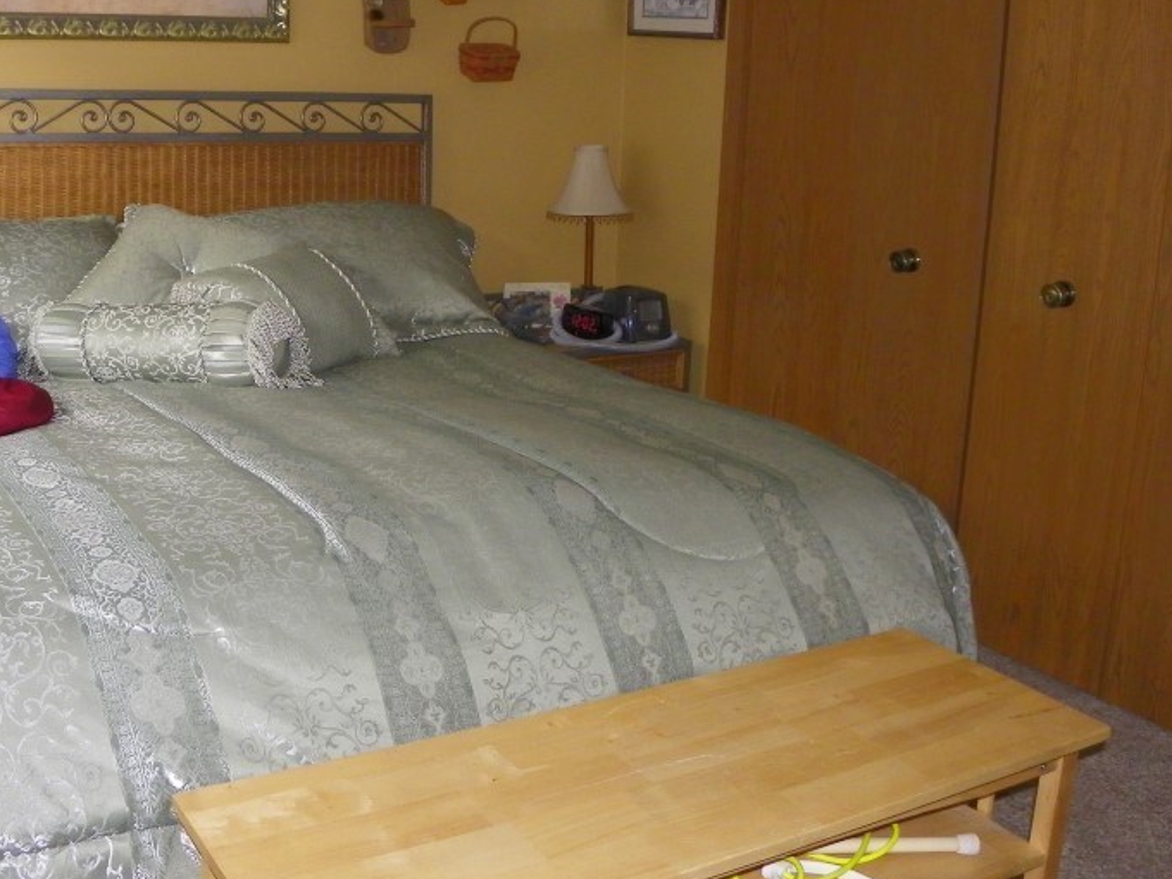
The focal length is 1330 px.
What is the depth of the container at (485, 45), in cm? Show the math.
Edge pixels: (489, 15), (489, 83)
True size ≈ 21.1 cm
Size in pixels = 83 - 15 = 68 px
Distance = focal length × true size / size in pixels = 1330 × 21.1 / 68 = 412.7 cm
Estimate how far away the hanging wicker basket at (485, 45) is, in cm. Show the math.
Edge pixels: (488, 15), (488, 83)
True size ≈ 21.2 cm
Size in pixels = 83 - 15 = 68 px
Distance = focal length × true size / size in pixels = 1330 × 21.2 / 68 = 414.6 cm
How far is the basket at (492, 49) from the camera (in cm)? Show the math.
Edge pixels: (488, 15), (488, 83)
True size ≈ 21.2 cm
Size in pixels = 83 - 15 = 68 px
Distance = focal length × true size / size in pixels = 1330 × 21.2 / 68 = 414.6 cm
